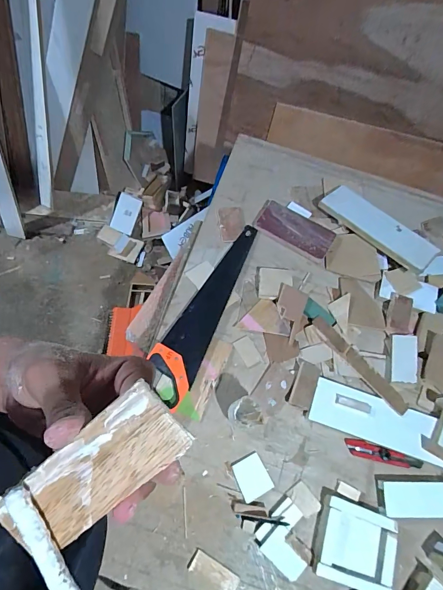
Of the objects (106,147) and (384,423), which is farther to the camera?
(106,147)

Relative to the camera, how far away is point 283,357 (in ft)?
2.566

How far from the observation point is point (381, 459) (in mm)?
691

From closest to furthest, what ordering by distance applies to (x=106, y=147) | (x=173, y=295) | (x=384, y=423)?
(x=384, y=423), (x=173, y=295), (x=106, y=147)

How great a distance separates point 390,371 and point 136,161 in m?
1.445

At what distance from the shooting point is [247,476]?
667mm

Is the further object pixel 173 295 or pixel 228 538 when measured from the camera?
pixel 173 295

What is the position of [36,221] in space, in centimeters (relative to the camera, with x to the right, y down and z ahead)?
(-87.8, -34.1, 165.3)

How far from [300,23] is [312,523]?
1458 mm

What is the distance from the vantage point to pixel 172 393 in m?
0.712

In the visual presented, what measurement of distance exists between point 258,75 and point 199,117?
0.364 m

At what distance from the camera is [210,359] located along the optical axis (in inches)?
30.13

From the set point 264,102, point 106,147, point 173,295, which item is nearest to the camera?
point 173,295

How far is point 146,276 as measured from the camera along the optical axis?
5.337ft

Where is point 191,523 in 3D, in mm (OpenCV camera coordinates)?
(-58, 439, 625)

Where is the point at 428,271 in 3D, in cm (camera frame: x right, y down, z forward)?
(52.2, -5.4, 90.3)

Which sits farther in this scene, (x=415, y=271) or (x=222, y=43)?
(x=222, y=43)

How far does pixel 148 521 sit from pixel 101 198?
149.6cm

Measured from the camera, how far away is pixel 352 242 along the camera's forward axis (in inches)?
35.79

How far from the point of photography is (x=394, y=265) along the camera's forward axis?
891mm

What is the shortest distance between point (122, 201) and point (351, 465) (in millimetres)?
1449

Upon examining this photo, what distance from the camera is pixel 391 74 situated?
1.266m

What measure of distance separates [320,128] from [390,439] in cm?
115.1
